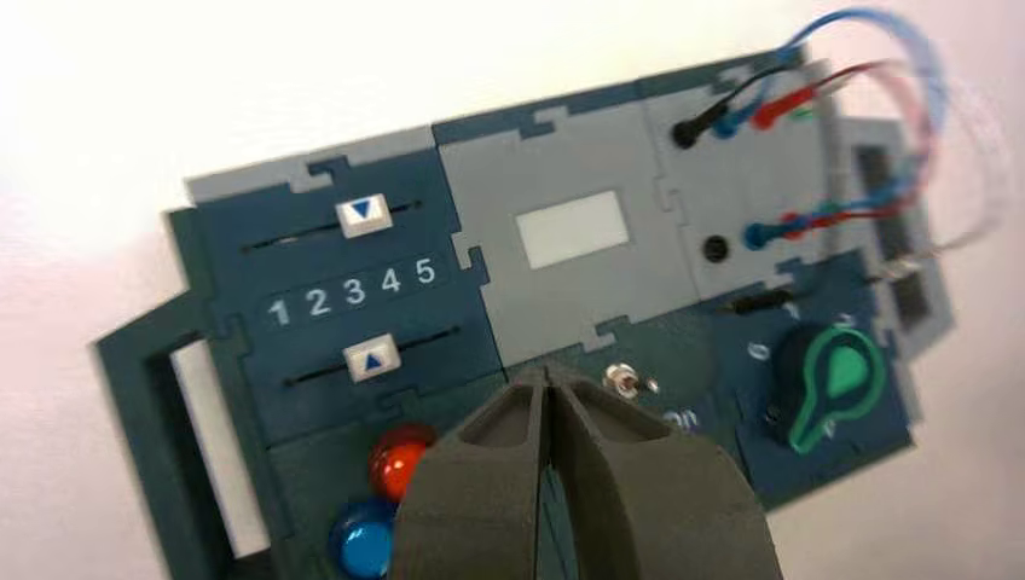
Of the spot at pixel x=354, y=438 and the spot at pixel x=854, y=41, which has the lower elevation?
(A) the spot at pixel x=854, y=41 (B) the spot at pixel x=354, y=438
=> (A) the spot at pixel x=854, y=41
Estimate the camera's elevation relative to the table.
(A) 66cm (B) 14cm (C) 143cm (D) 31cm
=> (D) 31cm
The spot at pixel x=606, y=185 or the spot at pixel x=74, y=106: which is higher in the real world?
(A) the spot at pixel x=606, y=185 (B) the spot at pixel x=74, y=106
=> (A) the spot at pixel x=606, y=185
